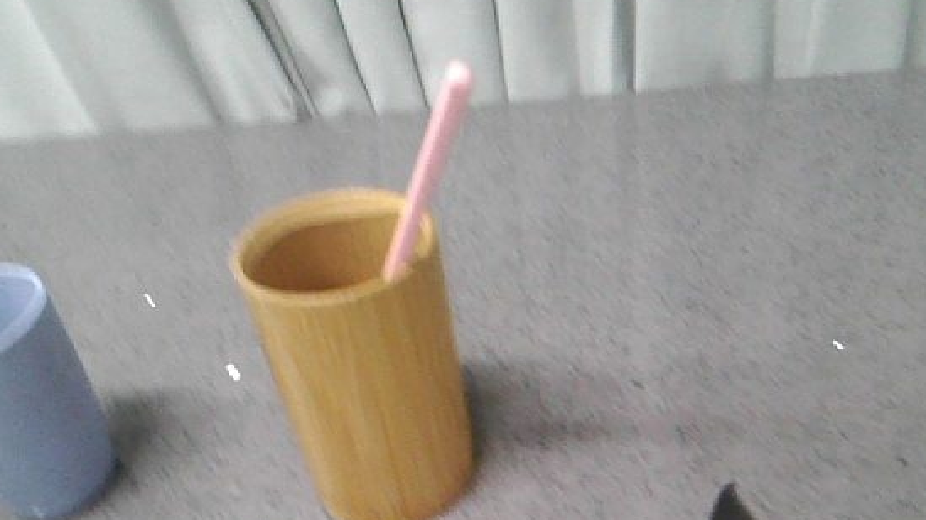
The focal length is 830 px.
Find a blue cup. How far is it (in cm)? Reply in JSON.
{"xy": [16, 389], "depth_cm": 36.1}
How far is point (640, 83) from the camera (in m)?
0.71
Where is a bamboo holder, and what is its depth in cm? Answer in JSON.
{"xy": [360, 357], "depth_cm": 31.7}
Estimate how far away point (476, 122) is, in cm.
70.6
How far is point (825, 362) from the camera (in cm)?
43.3
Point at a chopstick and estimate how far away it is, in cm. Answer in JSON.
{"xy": [424, 169], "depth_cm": 27.6}
